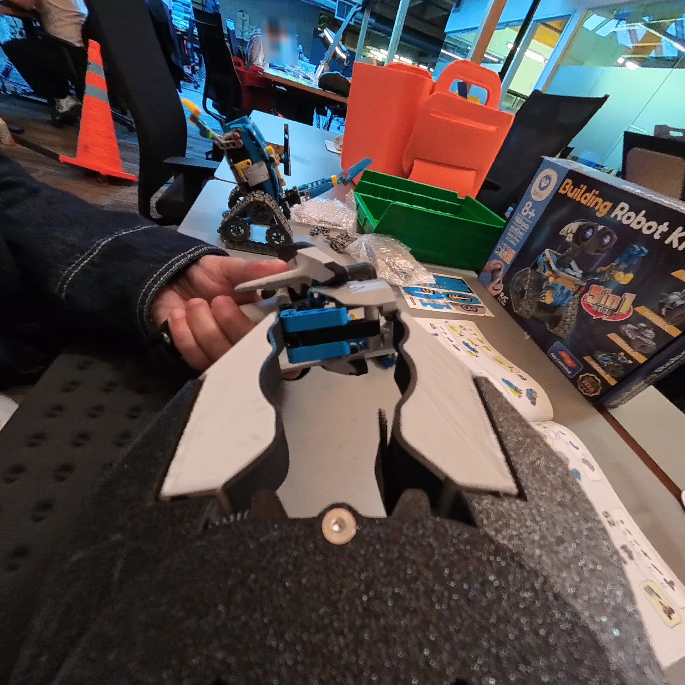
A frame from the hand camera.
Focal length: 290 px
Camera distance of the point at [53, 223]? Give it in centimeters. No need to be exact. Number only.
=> 24
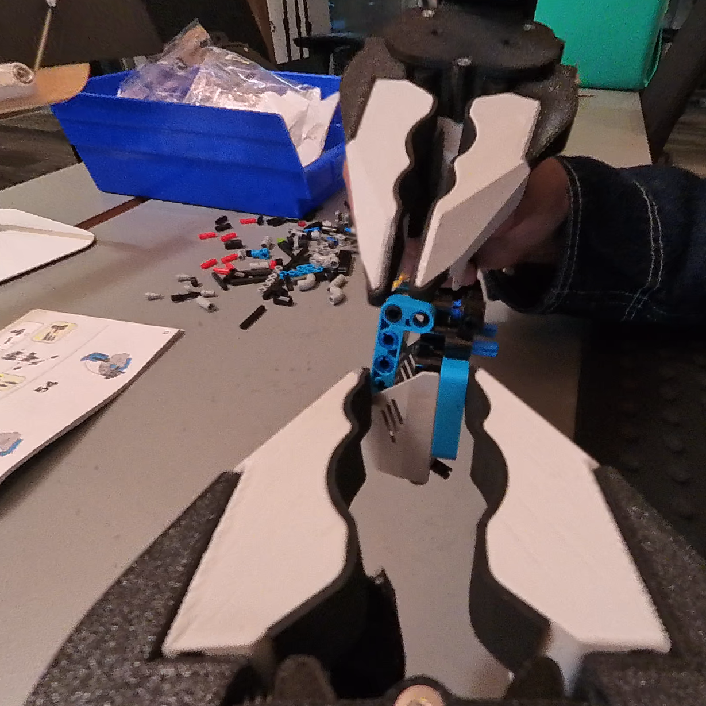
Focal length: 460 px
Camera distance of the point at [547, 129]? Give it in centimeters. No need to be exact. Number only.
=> 17
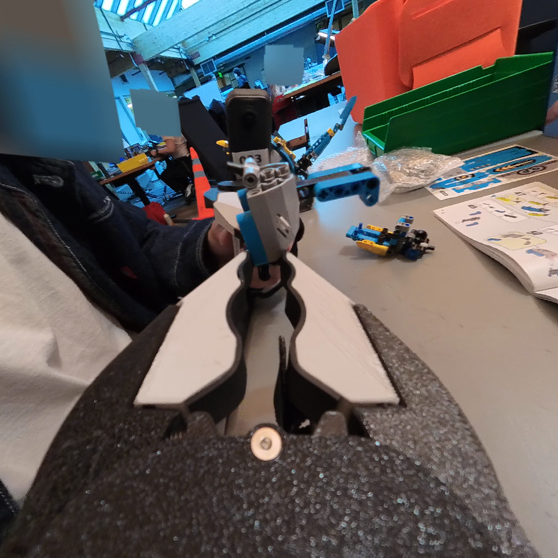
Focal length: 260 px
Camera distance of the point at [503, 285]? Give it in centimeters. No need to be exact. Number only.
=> 25
